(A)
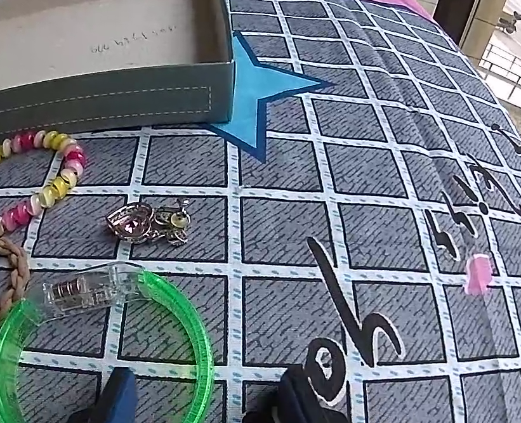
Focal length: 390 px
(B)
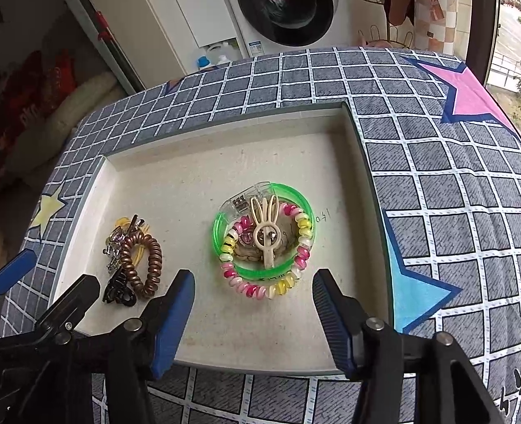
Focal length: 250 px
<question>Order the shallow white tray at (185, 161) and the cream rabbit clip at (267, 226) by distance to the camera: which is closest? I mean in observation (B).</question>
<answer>The cream rabbit clip</answer>
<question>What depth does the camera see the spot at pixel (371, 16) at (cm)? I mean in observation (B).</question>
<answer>About 90.1 cm</answer>
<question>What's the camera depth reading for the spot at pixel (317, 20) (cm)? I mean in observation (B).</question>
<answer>About 85.7 cm</answer>
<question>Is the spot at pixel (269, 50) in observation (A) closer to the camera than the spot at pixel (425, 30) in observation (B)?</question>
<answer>Yes</answer>
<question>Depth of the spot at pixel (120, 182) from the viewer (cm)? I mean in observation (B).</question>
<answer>About 28.4 cm</answer>
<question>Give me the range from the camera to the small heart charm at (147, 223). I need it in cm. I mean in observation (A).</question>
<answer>About 15.1 cm</answer>
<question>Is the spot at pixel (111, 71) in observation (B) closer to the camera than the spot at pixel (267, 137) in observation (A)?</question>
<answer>No</answer>
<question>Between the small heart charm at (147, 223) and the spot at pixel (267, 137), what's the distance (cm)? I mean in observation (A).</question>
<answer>About 7.7 cm</answer>
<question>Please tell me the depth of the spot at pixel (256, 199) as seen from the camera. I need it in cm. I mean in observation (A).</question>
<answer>About 16.8 cm</answer>
